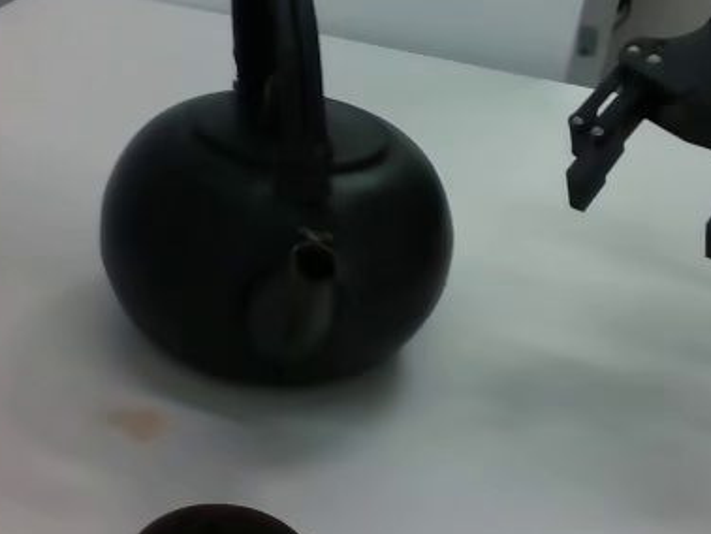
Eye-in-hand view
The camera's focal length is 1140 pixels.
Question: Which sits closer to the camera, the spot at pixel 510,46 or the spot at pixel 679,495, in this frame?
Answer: The spot at pixel 679,495

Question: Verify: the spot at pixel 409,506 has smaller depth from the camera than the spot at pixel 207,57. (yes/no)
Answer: Yes

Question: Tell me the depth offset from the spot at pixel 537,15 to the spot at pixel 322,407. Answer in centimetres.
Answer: Around -37.9 centimetres

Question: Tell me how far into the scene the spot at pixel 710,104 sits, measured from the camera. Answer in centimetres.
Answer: Around 40.0 centimetres

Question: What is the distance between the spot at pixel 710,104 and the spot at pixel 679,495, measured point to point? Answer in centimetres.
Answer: Around 13.6 centimetres

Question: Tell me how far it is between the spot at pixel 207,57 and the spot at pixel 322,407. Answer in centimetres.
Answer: Around 37.9 centimetres

